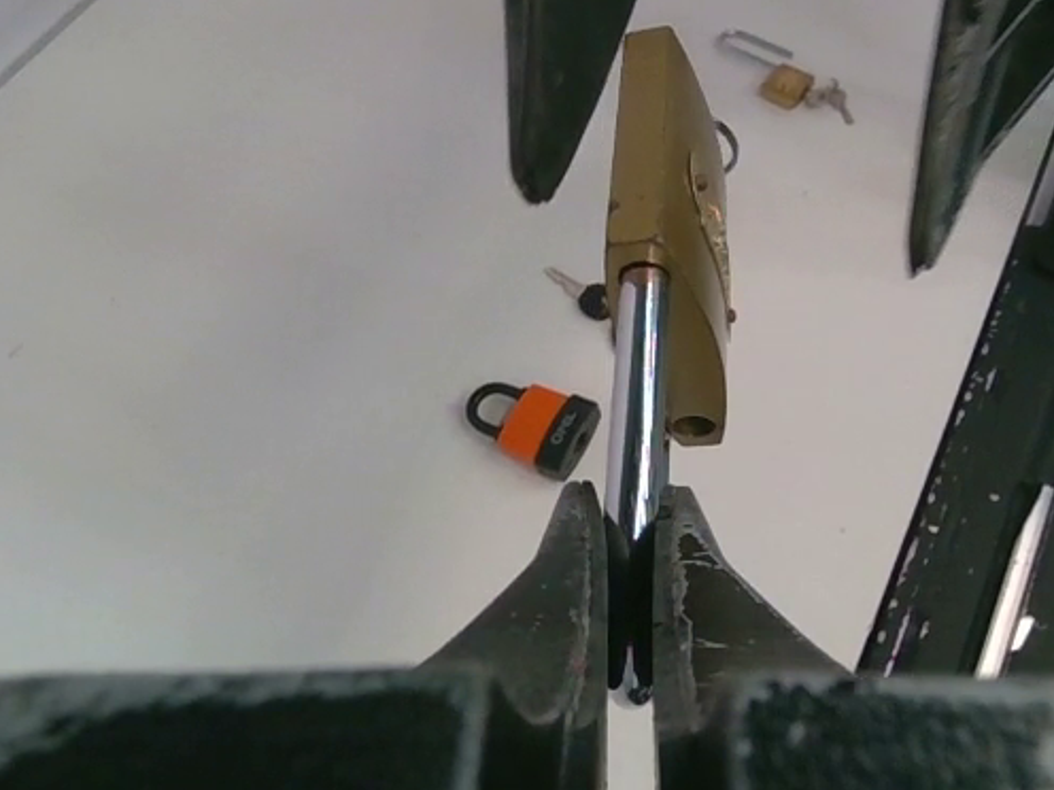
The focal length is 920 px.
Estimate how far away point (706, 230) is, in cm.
16.3
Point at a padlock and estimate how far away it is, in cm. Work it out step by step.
Location: (545, 430)
Endpoints: (511, 455), (545, 387)
Size in pixels = √((545 - 511)² + (455 - 387)²) = 76 px
Actual size ≈ 4.2 cm
Depth = focal length × actual size / size in pixels = 920 × 4.2 / 76 = 50.8 cm
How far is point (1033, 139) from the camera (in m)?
0.599
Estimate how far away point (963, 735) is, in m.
0.033
